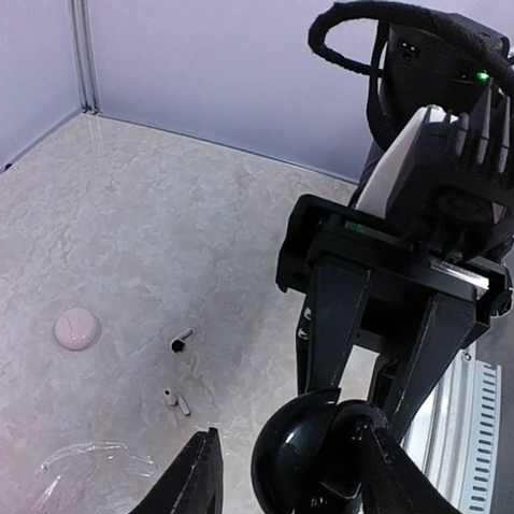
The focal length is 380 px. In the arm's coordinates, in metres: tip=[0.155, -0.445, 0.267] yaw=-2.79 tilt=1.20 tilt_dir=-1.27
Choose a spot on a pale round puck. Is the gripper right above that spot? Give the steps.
Pale round puck: pixel (76, 327)
Spot straight below the gripper: (288, 449)
Offset right in the image ≈ -0.197 m
Offset up in the image ≈ 0.167 m
Image right, in the arm's axes = (cos(yaw), sin(yaw)) = (cos(-2.79), sin(-2.79)) = (-0.939, -0.344)
Image up, in the arm's axes = (-sin(yaw), cos(yaw)) = (0.344, -0.939)
Move = offset right · image right + offset up · image up = -0.197 · (-0.939, -0.344) + 0.167 · (0.344, -0.939) = (0.242, -0.089) m
Goal = tip + move = (0.155, -0.445) + (0.242, -0.089) = (0.397, -0.534) m
Distance to move = √(0.242² + (-0.089)²) = 0.258 m
Lined up (within 0.02 m)? 0.258 ≥ 0.02, so no
